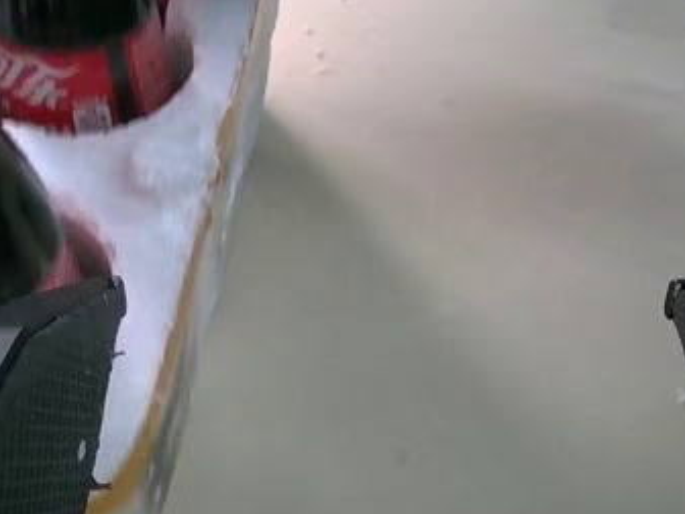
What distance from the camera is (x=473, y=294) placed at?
300mm

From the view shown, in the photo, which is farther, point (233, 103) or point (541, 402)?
point (541, 402)

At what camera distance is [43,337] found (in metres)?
0.08

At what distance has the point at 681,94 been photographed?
0.40 meters

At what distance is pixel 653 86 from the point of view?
1.302 feet

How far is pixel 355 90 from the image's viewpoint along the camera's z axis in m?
0.36

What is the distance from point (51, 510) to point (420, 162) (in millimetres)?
276

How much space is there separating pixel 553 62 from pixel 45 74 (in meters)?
0.27

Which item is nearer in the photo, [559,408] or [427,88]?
[559,408]

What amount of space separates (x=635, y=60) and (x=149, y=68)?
0.28 metres

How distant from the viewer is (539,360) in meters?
0.28

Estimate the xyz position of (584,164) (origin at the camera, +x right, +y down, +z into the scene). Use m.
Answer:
(0.106, -0.041, 0.353)

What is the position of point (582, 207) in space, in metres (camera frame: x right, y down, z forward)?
(0.100, -0.021, 0.337)

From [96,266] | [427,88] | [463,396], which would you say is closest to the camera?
[96,266]

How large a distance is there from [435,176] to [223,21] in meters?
0.14

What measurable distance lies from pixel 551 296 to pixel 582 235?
3.7 cm

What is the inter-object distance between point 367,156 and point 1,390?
10.88 inches

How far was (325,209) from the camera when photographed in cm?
31.5

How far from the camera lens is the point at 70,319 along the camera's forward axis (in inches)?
3.31

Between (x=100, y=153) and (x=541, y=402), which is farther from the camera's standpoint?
(x=541, y=402)

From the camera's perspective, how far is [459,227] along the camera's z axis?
320 millimetres

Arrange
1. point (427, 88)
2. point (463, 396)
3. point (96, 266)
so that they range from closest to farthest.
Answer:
point (96, 266) < point (463, 396) < point (427, 88)

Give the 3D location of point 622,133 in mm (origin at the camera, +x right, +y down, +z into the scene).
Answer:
(129, -57, 371)
